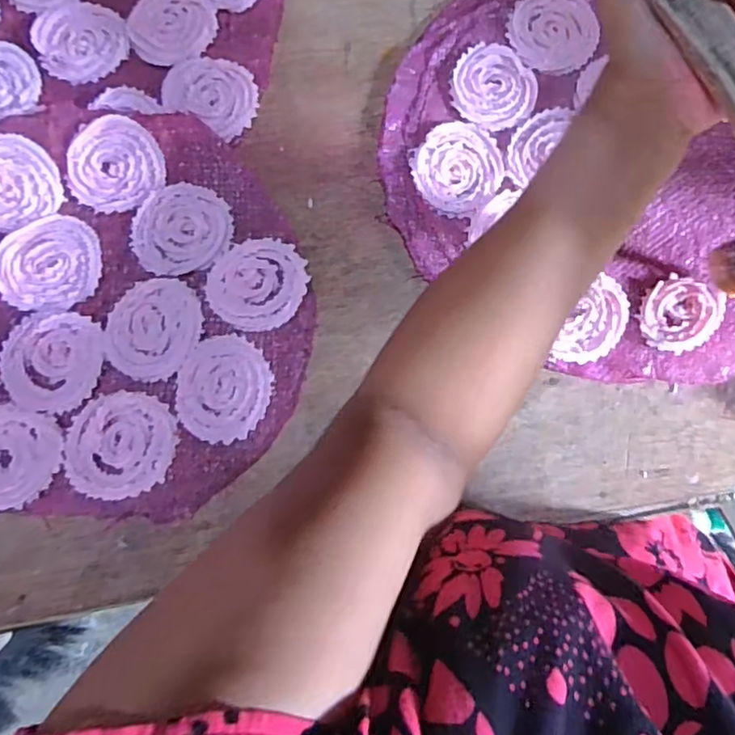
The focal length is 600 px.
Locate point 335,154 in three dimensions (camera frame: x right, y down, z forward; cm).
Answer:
(-2.5, -17.7, 48.4)

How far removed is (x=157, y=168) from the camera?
48.7 centimetres

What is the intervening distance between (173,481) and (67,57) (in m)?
0.360

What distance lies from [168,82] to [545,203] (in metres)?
0.362

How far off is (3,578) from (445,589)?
36.1 cm

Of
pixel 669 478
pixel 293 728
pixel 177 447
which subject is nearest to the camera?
pixel 293 728

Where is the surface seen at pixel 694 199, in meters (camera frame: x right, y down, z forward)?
(0.263, -0.134, 0.438)

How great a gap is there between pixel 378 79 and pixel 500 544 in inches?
15.05

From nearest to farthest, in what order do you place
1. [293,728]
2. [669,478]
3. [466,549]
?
1. [293,728]
2. [466,549]
3. [669,478]

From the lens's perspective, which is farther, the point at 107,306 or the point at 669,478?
the point at 107,306

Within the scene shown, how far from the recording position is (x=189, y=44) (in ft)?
1.632

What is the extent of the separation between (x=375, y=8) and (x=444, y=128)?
0.134 meters

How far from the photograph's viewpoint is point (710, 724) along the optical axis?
22.7 centimetres

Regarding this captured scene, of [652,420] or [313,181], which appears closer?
[652,420]

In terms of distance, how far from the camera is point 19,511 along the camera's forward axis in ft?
1.610

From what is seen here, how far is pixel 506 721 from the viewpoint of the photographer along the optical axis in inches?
8.56

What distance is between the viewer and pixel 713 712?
22.8 cm

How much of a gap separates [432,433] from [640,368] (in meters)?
0.206

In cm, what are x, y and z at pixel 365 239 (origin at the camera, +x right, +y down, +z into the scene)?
(0.0, -10.4, 47.4)

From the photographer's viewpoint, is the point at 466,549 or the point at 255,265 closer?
the point at 466,549

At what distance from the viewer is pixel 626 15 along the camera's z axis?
0.258 m

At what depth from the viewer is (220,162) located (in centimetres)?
48.8

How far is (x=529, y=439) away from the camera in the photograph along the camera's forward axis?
448 mm
